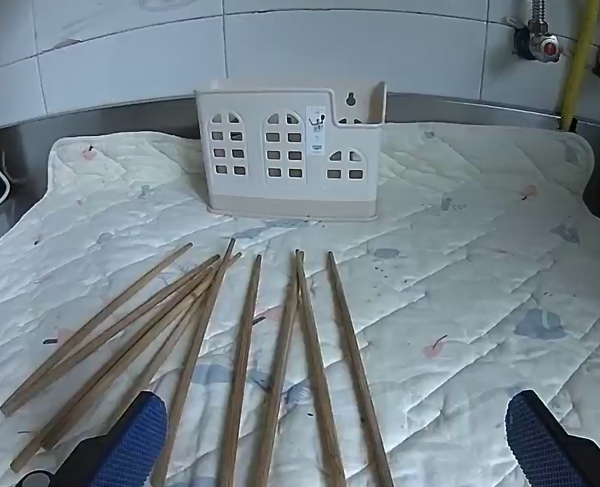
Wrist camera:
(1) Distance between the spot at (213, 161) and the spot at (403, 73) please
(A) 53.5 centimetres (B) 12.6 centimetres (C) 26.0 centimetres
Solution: C
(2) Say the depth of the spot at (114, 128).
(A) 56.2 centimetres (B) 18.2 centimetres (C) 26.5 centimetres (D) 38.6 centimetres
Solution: A
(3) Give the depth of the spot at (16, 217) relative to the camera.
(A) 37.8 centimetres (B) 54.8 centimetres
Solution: B
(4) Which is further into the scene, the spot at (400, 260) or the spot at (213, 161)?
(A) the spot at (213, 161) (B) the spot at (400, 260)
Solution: A
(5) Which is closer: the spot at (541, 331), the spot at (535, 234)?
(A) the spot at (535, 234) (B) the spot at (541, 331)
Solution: B
